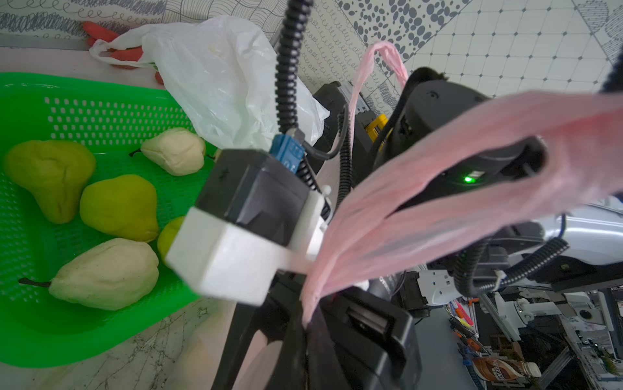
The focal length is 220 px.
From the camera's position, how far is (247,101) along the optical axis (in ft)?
1.231

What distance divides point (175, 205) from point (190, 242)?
0.332 metres

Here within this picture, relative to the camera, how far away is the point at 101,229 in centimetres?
25.0

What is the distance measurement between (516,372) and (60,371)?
1073 mm

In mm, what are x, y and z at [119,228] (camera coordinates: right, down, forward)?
(-219, 43, 255)

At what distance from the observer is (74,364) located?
0.222m

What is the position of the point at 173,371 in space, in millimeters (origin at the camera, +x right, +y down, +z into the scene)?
(-164, 209, 268)

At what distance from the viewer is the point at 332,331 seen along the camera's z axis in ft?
0.333

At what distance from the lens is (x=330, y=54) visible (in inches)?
27.73

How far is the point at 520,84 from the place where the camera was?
20.36 inches

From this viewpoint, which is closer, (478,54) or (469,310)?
(478,54)

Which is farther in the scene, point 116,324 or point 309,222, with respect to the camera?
point 116,324

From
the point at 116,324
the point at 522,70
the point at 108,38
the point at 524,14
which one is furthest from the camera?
the point at 522,70

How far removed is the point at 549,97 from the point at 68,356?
0.309m

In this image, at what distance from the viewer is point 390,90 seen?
0.655 metres

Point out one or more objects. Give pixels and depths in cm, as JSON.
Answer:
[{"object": "green basket", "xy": [101, 111], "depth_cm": 27.6}, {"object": "plain white bag", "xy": [219, 77], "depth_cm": 36.4}]

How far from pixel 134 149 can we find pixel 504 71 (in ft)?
2.593

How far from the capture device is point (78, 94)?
0.249 m
